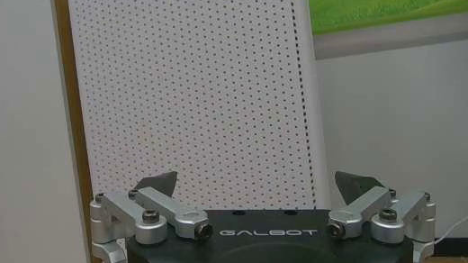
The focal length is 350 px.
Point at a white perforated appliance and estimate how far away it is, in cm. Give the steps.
Location: (193, 29)
Opposite edges: (77, 66), (312, 38)
Span in the image = sqrt((312 - 77)**2 + (66 - 38)**2) = 237 px
Physical span ~ 54.6 cm
Depth = focal length * physical span / span in the image = 350 * 54.6 / 237 = 80.6 cm
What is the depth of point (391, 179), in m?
1.17
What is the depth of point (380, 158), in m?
1.18
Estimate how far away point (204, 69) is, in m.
0.76
